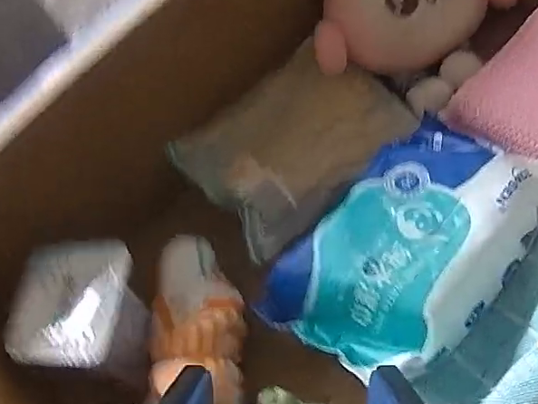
To tow the blue wipes pack at [400, 270] toward the nearer side edge of the picture, do you pull it left?
no
If the blue wipes pack at [400, 270] were pushed directly toward the centre of the photo, which way would it move in the image, left or right?
left
If you slide a sheet of paper down over the printed photo from its top edge, which of the blue wipes pack at [400, 270] or the pink plush doll at [405, 0] gets hidden first?
the pink plush doll
